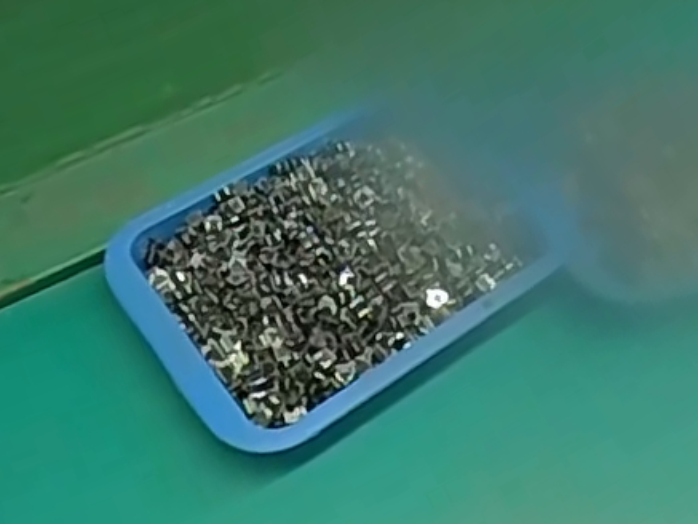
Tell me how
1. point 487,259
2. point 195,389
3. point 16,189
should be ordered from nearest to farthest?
point 195,389 < point 487,259 < point 16,189

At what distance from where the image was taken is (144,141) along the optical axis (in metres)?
0.41

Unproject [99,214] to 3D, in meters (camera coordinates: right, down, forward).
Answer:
(-0.104, -0.020, 0.393)

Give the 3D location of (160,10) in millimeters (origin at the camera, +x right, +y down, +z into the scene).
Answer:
(-96, -127, 478)

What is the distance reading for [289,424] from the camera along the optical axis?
1.069 feet

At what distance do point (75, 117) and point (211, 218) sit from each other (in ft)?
0.36

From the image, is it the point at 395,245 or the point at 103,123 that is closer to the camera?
the point at 395,245

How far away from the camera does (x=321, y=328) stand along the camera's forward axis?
1.109 ft

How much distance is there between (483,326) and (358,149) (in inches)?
3.77

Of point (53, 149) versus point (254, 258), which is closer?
point (254, 258)

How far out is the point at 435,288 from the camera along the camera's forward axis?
35.0 cm

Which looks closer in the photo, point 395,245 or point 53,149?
point 395,245

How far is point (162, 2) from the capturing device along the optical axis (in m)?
0.48

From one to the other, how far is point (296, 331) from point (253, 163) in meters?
0.09

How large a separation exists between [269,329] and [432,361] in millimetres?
59

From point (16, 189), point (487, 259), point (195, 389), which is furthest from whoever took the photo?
point (16, 189)

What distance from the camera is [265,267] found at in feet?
1.16

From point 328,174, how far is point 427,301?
71 millimetres

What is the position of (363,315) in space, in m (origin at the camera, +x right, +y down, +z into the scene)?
(0.005, 0.019, 0.340)

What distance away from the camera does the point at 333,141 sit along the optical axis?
1.310 feet

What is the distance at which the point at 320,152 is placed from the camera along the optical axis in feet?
1.29

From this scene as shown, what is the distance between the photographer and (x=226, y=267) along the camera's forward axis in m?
0.36

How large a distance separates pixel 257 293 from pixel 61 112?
16.0cm
